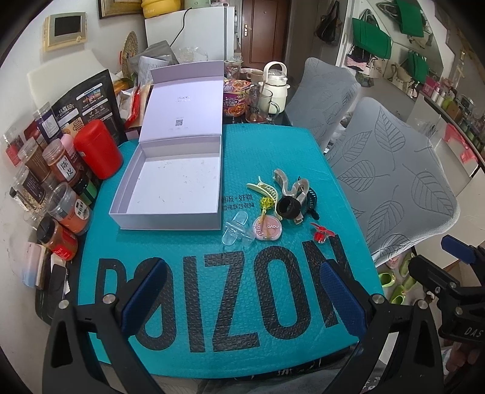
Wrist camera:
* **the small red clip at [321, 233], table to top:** 2.3 centimeters
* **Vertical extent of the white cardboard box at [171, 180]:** 19.1 centimeters
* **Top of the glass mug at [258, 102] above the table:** 10.1 centimeters
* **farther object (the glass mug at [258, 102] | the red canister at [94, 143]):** The glass mug
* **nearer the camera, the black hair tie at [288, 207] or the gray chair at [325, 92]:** The black hair tie
